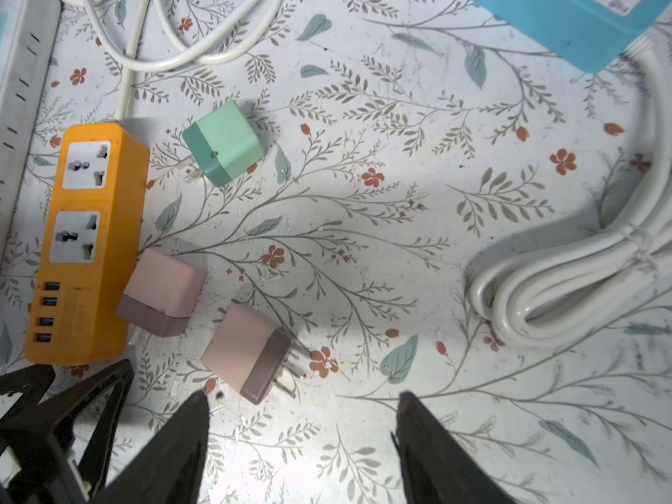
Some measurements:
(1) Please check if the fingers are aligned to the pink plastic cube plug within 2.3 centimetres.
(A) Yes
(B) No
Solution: (B) No
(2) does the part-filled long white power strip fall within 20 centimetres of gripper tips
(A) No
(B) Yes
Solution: (A) No
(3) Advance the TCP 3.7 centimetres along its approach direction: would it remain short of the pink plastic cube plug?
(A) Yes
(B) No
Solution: (A) Yes
